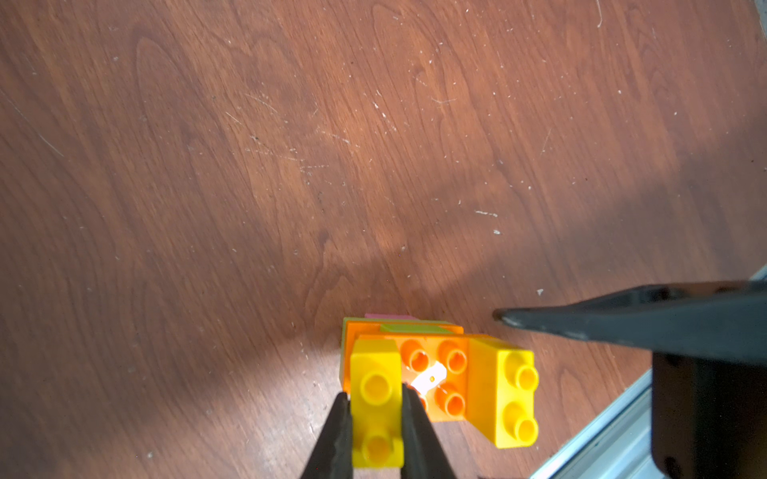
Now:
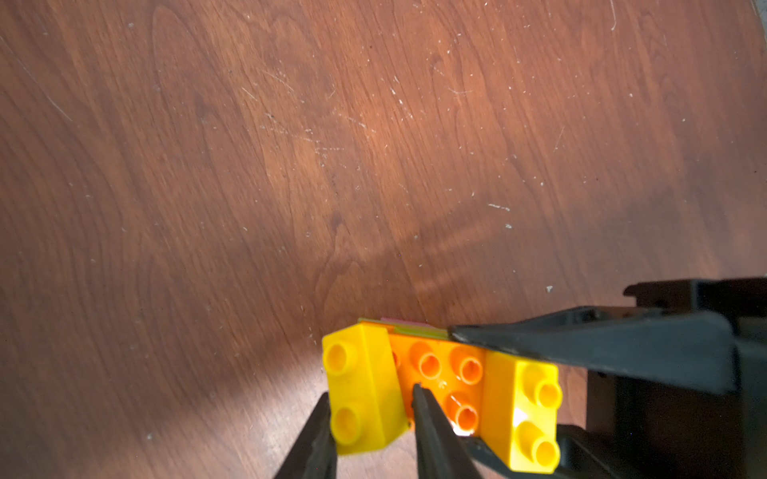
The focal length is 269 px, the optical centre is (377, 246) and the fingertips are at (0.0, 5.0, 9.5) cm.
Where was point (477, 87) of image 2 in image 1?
[461, 95]
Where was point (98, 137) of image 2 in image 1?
[89, 170]
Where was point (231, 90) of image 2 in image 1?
[215, 115]
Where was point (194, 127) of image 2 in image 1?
[181, 154]
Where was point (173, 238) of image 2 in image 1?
[165, 264]
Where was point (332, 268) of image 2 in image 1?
[321, 283]
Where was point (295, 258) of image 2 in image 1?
[285, 276]
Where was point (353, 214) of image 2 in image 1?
[340, 230]
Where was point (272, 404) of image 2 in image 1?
[267, 419]
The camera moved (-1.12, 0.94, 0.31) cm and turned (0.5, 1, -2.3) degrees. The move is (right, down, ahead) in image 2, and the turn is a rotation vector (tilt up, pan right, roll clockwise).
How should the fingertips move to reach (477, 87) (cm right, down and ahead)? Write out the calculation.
Match in image 1: (461, 95)
Lens distortion: small
With the camera's turn undone = (461, 95) rotated by (-0.5, -1, 2.3) degrees = (461, 102)
Shift in x = 461 - 477 = -16 px
Pixels from centre = 461 - 377 = 84 px
Depth = (focal length × move right - pixels from centre × move ahead) / shift = (269 × (-1.12) - 84 × 0.31) / (-16) = (-301.28 - 26.04) / (-16) = -327.32 / (-16) = 20.5 cm
Right of the camera ≈ 7.6 cm
Down from the camera ≈ -11.5 cm
From the fingertips = (right, down, depth) - fingertips = (7.6, -11.5, 20.5) - (0.0, 5.0, 9.5) = (7.6, -16.5, 11.0) cm
Between the fingers? no
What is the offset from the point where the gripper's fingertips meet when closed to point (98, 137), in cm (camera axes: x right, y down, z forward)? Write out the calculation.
Match in image 1: (89, 170)
Lens distortion: small
With the camera's turn undone = (89, 170) rotated by (-0.5, -1, 2.3) degrees = (83, 159)
Shift in y = 159 - 137 = 22 px
Pixels from centre = 159 - 246 = -87 px
Depth = (focal length × move down - pixels from centre × move ahead) / shift = (269 × 0.94 - (-87) × 0.31) / 22 = (252.86 - (-26.97)) / 22 = 279.83 / 22 = 12.7 cm
Right of the camera ≈ -13.2 cm
Down from the camera ≈ -4.9 cm
From the fingertips = (right, down, depth) - fingertips = (-13.2, -4.9, 12.7) - (0.0, 5.0, 9.5) = (-13.2, -9.9, 3.2) cm
Between the fingers? no
